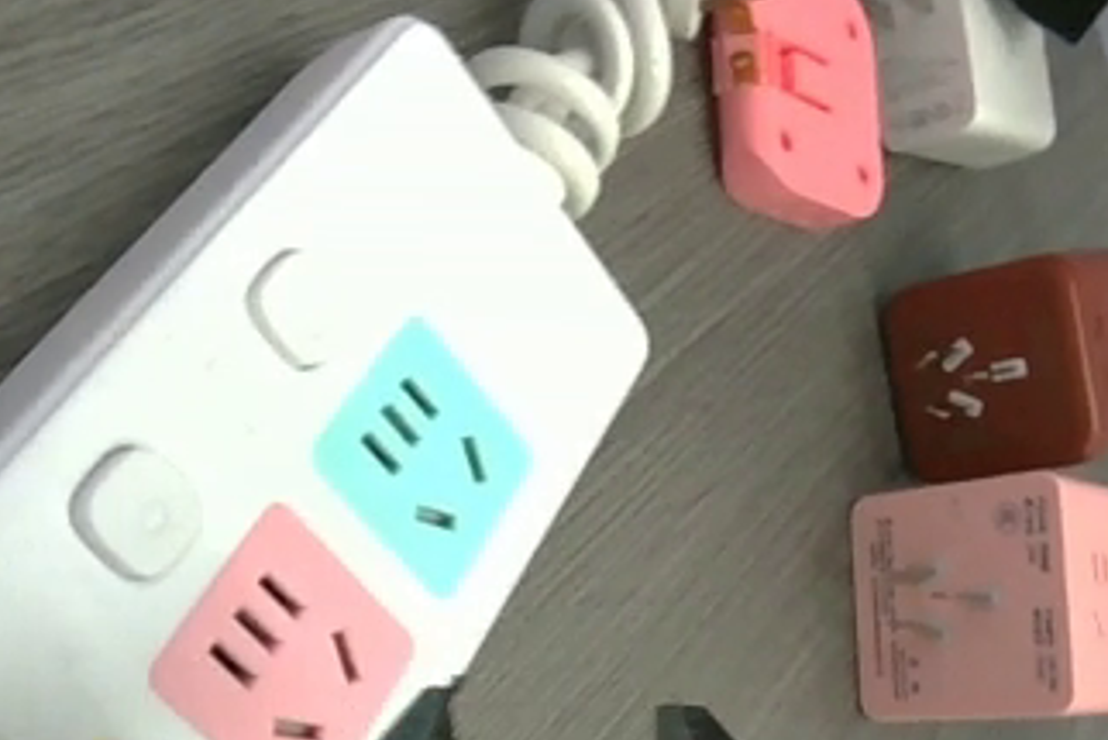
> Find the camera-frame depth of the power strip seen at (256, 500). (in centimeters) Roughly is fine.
19 cm
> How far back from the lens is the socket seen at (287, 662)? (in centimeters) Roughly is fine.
19 cm
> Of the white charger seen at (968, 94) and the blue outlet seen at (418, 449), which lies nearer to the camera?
the blue outlet
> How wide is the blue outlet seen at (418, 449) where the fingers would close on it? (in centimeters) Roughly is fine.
3 cm
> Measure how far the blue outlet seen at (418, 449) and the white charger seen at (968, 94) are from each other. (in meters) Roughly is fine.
0.24 m
